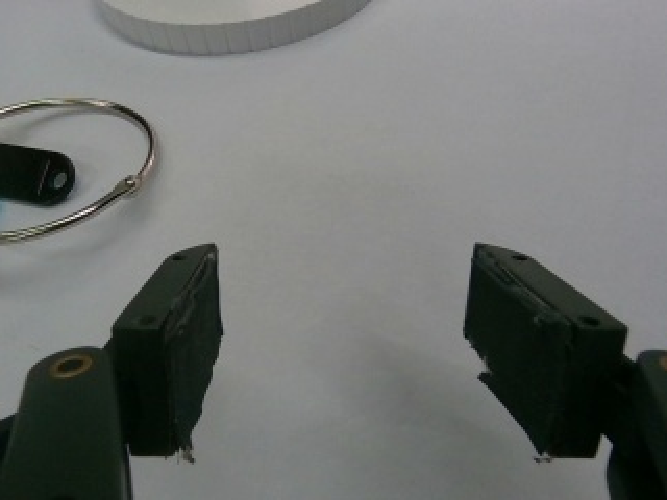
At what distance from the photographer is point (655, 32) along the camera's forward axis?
0.214 meters

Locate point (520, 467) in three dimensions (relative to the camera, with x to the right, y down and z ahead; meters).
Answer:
(0.047, 0.055, 0.116)

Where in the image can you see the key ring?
(146, 157)

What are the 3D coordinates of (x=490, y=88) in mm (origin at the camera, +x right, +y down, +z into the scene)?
(66, -68, 195)

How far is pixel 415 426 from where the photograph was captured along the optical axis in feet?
0.399

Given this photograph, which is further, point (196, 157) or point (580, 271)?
point (196, 157)

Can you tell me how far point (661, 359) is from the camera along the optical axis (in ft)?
0.220

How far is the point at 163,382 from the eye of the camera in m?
0.066

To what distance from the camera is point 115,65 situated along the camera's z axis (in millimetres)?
214

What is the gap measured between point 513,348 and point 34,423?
0.244 ft

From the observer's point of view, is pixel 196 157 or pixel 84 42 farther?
pixel 84 42

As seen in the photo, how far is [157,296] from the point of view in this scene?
0.074 meters

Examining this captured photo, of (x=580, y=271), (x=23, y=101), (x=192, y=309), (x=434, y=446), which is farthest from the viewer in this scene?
(x=23, y=101)

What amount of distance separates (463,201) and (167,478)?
0.127 m

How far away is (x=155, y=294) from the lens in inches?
2.92

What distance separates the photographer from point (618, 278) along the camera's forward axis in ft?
0.477

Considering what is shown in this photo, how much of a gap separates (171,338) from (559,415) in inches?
2.39

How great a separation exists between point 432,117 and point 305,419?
0.420 ft
